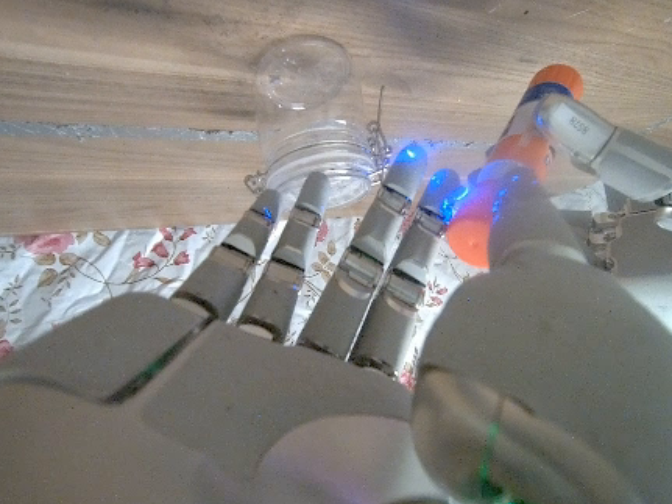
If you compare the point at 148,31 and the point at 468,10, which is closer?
the point at 148,31

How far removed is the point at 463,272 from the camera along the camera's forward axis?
69.2 centimetres

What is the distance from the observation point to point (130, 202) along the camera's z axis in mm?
412

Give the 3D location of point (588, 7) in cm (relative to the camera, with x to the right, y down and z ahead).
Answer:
(17.7, -15.8, 24.7)

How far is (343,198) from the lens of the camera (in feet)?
0.820

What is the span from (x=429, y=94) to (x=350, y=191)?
5.38 inches

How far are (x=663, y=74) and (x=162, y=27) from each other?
1.513 feet

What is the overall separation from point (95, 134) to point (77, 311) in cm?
28.7

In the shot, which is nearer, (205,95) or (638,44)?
(205,95)

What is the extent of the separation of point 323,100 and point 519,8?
146 millimetres

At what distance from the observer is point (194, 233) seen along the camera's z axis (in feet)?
1.773

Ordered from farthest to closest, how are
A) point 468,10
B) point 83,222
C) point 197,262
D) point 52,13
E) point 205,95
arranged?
point 197,262
point 83,222
point 205,95
point 468,10
point 52,13

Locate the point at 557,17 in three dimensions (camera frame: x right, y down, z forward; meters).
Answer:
(0.158, -0.154, 0.252)

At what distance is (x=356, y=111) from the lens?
242mm

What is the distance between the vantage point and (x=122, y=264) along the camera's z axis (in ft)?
1.634

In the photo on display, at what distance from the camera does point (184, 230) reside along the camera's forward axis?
0.536 meters

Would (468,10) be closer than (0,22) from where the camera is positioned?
No

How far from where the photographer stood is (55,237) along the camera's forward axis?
0.469 meters

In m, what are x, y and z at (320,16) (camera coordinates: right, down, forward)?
(-0.009, -0.130, 0.214)

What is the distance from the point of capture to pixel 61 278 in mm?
468

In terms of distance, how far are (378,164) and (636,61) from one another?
0.289 meters

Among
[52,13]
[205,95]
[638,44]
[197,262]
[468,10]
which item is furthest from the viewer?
[197,262]

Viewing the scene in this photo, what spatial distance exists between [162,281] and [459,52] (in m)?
0.460
